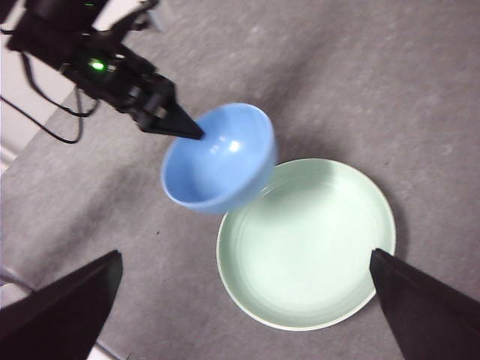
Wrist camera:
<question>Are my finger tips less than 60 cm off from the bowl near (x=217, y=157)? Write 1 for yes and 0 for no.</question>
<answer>1</answer>
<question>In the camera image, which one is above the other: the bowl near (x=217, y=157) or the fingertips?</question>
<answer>the bowl near (x=217, y=157)</answer>
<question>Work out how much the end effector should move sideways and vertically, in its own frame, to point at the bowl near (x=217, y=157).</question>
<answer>left: 3.7 cm, then down: 5.6 cm</answer>
